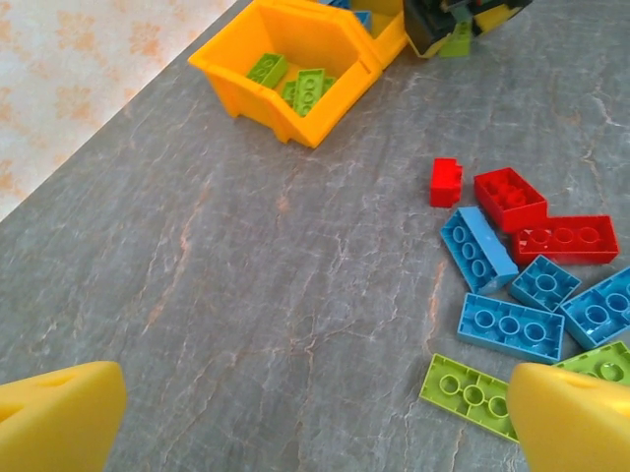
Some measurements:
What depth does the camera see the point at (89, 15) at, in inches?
20.2in
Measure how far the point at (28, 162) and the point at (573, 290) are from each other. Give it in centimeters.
65.0cm
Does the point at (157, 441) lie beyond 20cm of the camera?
yes
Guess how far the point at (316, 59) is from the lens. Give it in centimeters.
46.5cm
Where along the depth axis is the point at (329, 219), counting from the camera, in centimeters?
37.6cm
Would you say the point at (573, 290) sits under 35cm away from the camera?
yes
